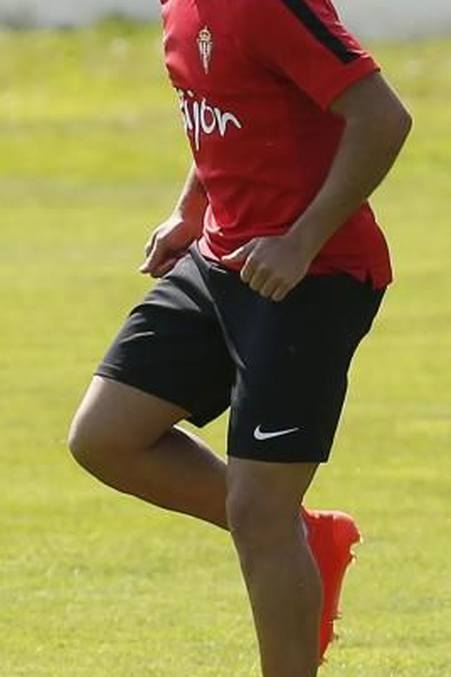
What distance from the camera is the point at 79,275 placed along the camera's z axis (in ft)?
106

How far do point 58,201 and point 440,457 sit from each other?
20.2m

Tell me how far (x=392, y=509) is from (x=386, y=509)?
3 cm

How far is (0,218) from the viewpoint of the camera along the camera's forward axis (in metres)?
38.6

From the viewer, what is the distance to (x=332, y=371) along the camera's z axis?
11747mm

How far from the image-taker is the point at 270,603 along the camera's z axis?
11728 millimetres

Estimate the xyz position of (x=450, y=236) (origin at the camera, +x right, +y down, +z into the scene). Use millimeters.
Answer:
(1451, -658, 36295)

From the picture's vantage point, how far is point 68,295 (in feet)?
100

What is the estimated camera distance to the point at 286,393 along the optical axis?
11637 millimetres

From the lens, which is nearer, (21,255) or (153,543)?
(153,543)

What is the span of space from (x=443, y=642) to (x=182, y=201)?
2.31 metres

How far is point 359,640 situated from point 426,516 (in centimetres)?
367

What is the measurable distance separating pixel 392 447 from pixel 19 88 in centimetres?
3143

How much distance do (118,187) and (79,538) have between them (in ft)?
83.3

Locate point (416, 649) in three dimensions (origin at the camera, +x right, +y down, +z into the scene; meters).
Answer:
(0.50, 0.81, 14.75)

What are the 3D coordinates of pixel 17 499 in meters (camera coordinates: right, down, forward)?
(-0.71, 0.55, 19.20)

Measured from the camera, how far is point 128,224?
1492 inches

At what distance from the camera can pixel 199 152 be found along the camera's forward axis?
11.9 metres

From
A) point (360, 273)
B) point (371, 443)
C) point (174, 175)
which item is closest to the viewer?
point (360, 273)

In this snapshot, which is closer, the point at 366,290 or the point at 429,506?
the point at 366,290

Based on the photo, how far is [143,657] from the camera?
1457 centimetres

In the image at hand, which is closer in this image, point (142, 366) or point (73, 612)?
point (142, 366)

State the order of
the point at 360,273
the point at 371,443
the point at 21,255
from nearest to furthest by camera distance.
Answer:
the point at 360,273, the point at 371,443, the point at 21,255
